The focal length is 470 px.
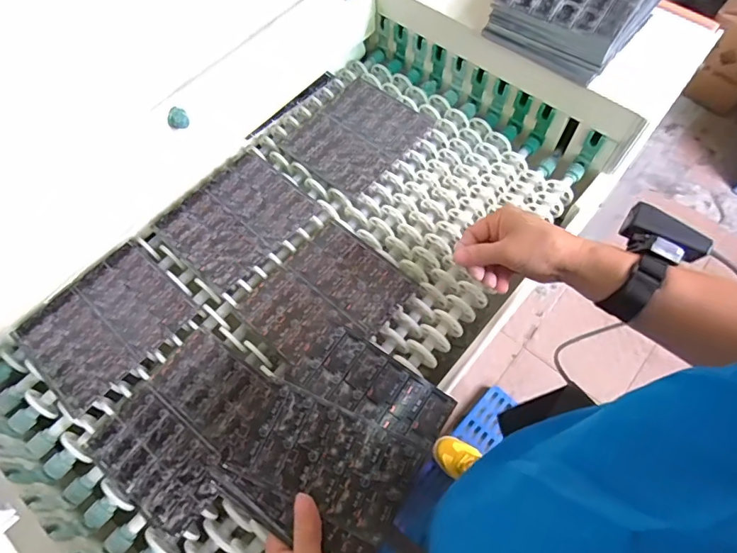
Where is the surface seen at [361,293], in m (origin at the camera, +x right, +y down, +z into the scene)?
(-0.008, 0.020, 0.551)

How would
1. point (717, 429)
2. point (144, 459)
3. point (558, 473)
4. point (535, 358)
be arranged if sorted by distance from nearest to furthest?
1. point (717, 429)
2. point (558, 473)
3. point (144, 459)
4. point (535, 358)

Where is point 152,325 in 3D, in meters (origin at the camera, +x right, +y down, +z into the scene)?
(-0.247, 0.056, 0.542)

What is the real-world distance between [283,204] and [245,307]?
5.75 inches

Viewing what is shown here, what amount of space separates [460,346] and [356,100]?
39.6 centimetres

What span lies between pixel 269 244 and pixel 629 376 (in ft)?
3.874

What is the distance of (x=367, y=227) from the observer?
616mm

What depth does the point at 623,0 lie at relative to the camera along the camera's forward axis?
54.8 centimetres

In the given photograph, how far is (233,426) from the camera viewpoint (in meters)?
0.490

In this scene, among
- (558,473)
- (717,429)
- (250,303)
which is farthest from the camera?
(250,303)

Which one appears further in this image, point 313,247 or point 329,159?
point 329,159

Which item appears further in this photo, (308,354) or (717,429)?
(308,354)

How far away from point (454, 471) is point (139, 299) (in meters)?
1.011

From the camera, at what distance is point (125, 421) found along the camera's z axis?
0.495 metres

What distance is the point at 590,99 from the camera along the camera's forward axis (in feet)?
1.875

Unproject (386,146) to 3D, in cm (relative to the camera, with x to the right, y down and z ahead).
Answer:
(2.5, -17.8, 64.7)

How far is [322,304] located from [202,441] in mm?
190

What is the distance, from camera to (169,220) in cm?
60.6

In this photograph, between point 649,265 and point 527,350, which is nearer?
point 649,265

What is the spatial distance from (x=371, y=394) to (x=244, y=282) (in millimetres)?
229

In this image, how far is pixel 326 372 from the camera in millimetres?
434

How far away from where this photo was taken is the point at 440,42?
26.44 inches

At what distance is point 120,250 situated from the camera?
590mm
